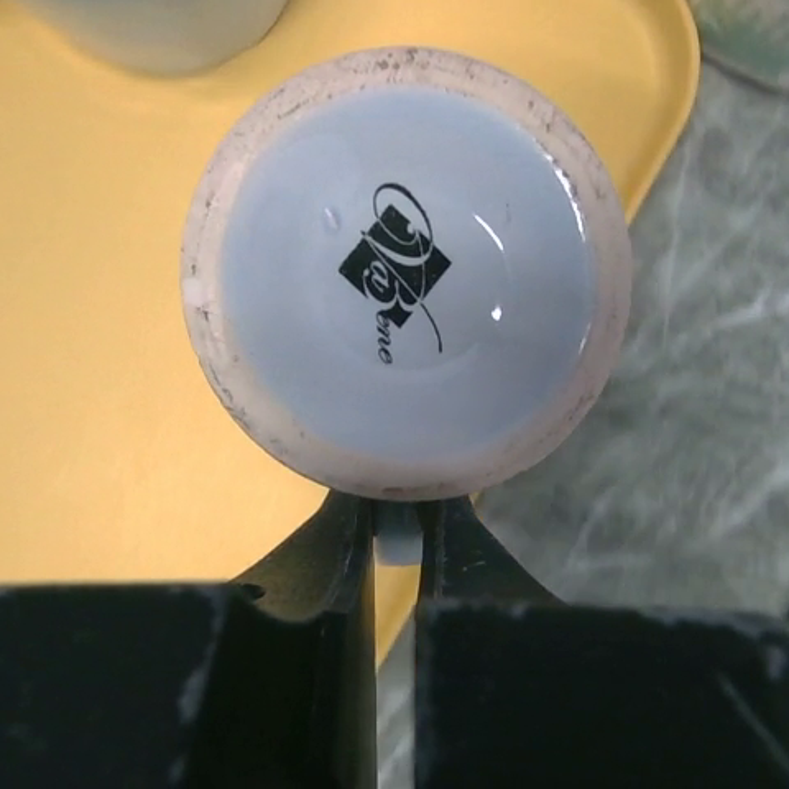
Operator: From the camera's view, to reach the yellow tray near (84, 459), which way must the white mug near (405, 250) travel horizontally?
[A] left [B] right
Robot: [A]
Operator: If someone dragged the yellow tray near (84, 459) to the white mug near (405, 250), would that drag bring the object closer to the camera or farther from it?
[A] farther [B] closer
Robot: [B]
Operator: Is the white mug near (405, 250) narrow enough to fit in the gripper, which opens to 100 millimetres?
[A] No [B] Yes
Robot: [B]
Operator: Looking at the picture, is the yellow tray near (84, 459) down or up from the white mug near (405, 250)? Just say which.
[A] up [B] down
Robot: [B]
